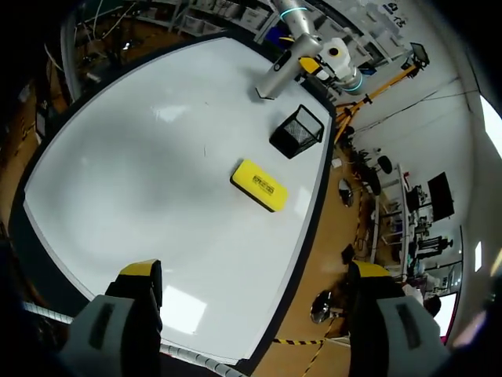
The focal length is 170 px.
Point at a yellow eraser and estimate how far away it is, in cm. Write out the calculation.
Position in the image: (248, 178)
Edge pixels: (237, 168), (284, 204)
Size in the image = √((284 - 237)² + (204 - 168)²) = 59 px
True size ≈ 11.0 cm
Depth = focal length × true size / size in the image = 170 × 11.0 / 59 = 31.7 cm
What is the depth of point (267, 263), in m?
0.289
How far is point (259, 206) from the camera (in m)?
0.315
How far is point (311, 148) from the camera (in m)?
0.455
